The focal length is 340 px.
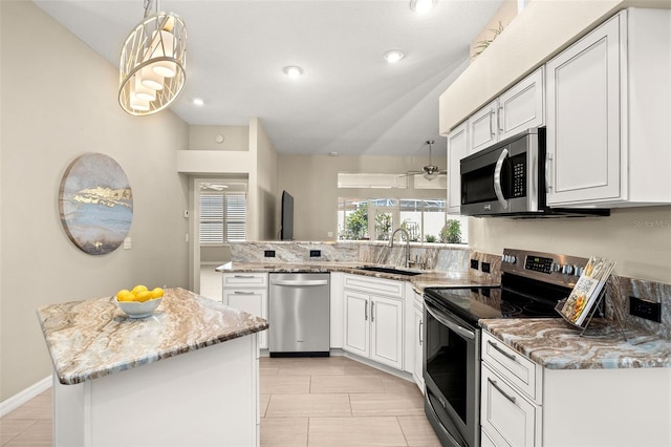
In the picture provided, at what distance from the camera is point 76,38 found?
9.41 feet

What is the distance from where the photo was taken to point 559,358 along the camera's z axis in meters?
1.13

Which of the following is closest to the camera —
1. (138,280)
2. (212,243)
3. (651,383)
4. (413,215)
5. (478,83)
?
(651,383)

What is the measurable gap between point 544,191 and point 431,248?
1.68 metres

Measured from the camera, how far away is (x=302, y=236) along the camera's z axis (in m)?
7.53

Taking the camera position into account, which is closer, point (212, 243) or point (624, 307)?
point (624, 307)

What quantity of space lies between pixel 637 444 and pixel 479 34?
2738mm

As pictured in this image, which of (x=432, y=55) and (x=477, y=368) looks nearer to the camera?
(x=477, y=368)

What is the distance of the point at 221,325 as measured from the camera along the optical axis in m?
1.44

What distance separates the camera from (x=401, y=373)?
291 centimetres

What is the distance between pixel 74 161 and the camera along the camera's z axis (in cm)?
284

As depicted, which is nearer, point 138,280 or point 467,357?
point 467,357

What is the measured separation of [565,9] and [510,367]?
151 cm

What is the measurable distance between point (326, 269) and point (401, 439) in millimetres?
1660

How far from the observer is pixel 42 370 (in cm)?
260

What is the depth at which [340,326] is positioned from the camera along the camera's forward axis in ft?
11.1

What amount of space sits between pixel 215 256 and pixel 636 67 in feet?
31.4

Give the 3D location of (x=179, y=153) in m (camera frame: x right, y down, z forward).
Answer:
(-2.20, -0.99, 4.77)

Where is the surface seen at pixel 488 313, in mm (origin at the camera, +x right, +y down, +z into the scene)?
(751, 442, 1662)

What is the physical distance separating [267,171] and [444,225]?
14.1 feet

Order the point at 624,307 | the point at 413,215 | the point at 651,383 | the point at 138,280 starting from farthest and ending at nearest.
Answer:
the point at 413,215, the point at 138,280, the point at 624,307, the point at 651,383

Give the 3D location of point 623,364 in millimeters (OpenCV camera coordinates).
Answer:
(959, 470, 1124)

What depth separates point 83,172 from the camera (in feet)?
9.50
